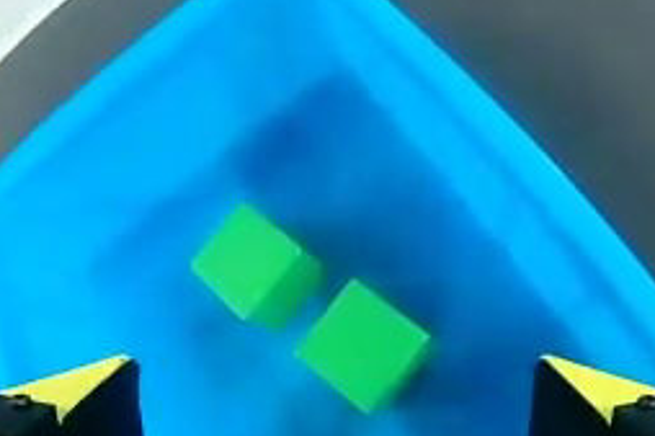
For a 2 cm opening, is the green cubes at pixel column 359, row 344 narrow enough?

no

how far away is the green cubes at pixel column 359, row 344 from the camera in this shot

15.3 cm

